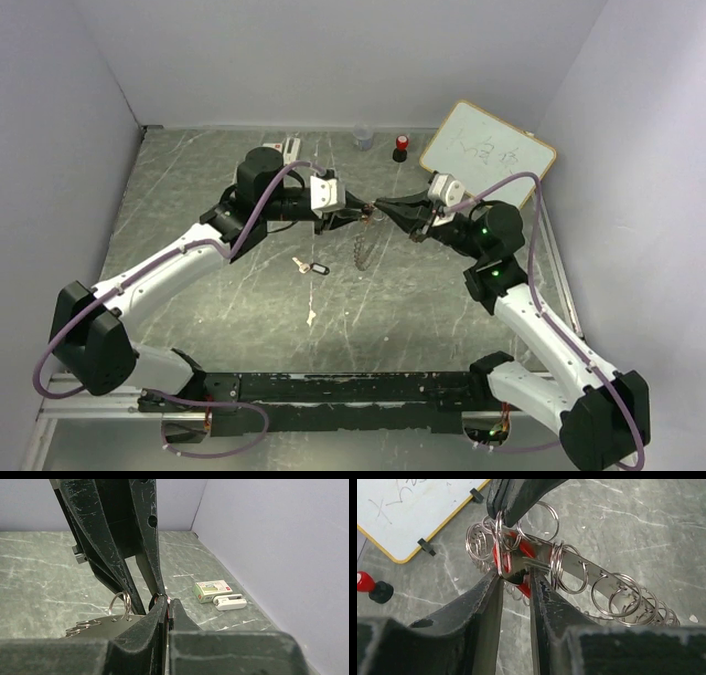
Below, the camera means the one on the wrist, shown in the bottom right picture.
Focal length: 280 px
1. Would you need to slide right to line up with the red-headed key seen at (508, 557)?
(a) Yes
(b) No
b
